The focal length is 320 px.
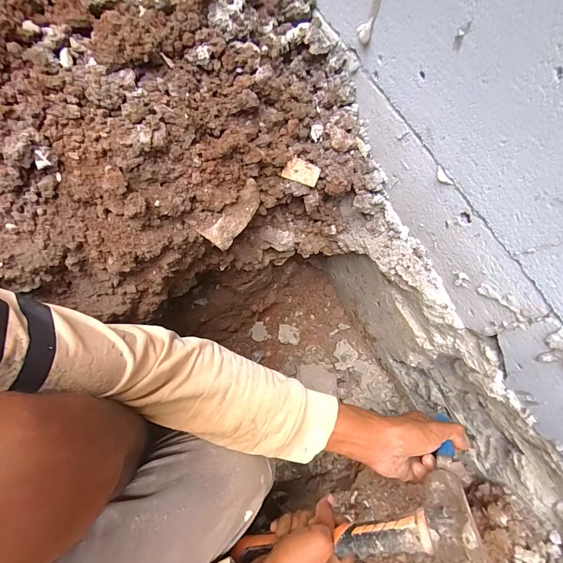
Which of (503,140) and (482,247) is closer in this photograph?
(503,140)

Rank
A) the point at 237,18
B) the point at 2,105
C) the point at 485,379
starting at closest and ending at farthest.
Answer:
the point at 2,105 → the point at 237,18 → the point at 485,379

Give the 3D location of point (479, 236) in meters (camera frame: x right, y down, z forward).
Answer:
(0.161, -0.037, 0.264)

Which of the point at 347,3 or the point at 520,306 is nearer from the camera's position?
the point at 520,306

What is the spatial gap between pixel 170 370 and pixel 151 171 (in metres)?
0.178

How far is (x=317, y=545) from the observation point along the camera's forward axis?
31.2cm

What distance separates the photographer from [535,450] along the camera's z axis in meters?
0.318

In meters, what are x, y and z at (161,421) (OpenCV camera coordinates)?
(-0.118, 0.138, 0.321)

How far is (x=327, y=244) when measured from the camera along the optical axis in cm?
43.8

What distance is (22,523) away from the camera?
0.144m

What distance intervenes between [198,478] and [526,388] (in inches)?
12.56

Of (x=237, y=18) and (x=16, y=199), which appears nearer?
(x=16, y=199)

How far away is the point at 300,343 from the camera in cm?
63.6

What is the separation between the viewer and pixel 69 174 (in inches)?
10.11

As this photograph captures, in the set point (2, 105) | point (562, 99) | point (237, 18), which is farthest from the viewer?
point (237, 18)

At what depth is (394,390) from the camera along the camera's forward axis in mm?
570

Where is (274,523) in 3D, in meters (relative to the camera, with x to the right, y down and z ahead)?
(-0.007, 0.272, 0.365)

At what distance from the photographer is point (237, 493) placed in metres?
0.325

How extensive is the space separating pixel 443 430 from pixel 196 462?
11.10 inches

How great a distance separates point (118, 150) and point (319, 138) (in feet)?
0.653

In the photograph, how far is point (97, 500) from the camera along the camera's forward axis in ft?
0.598

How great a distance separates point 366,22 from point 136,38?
0.186 metres

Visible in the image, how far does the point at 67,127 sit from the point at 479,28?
0.293 m
